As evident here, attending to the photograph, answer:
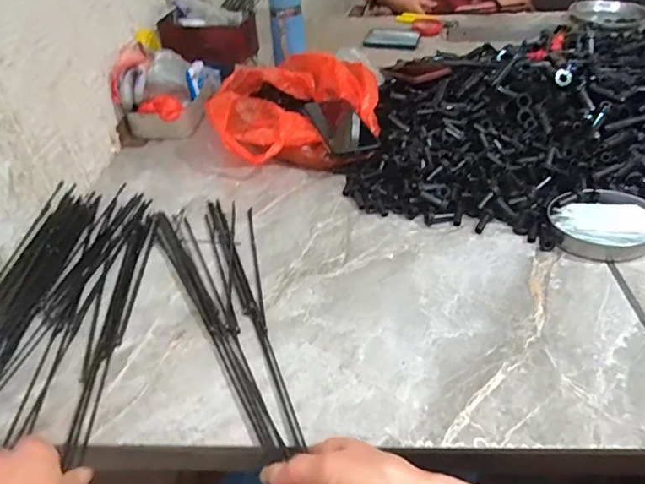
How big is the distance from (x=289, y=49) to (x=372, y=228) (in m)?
0.52

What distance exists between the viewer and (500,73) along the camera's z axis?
2.640ft

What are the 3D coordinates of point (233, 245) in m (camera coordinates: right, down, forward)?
(-0.110, 0.004, 0.602)

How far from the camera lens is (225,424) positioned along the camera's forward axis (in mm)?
422

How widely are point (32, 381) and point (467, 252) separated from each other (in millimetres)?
479

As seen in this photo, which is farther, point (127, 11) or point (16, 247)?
point (127, 11)

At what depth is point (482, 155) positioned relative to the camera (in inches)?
26.04

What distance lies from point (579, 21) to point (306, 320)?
1067 millimetres

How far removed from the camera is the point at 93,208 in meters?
0.67

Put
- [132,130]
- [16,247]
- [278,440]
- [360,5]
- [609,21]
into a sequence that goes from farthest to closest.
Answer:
[360,5]
[609,21]
[132,130]
[16,247]
[278,440]

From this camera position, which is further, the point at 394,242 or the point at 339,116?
the point at 339,116

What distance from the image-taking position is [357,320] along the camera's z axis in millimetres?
500

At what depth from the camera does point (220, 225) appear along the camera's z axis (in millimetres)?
634

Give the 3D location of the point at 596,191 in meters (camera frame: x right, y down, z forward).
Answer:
(0.355, -0.066, 0.609)

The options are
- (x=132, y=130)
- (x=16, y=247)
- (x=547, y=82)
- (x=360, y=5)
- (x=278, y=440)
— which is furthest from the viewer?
(x=360, y=5)

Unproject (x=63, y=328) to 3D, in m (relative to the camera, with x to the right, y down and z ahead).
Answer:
(-0.266, 0.089, 0.504)

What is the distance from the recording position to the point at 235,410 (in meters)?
0.43

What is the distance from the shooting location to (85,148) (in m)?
0.71

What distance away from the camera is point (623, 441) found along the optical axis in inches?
15.18

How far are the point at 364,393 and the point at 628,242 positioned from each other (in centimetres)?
38.1

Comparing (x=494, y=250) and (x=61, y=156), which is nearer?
(x=494, y=250)

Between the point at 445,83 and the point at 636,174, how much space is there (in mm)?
329

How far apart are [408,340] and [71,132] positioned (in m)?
0.54
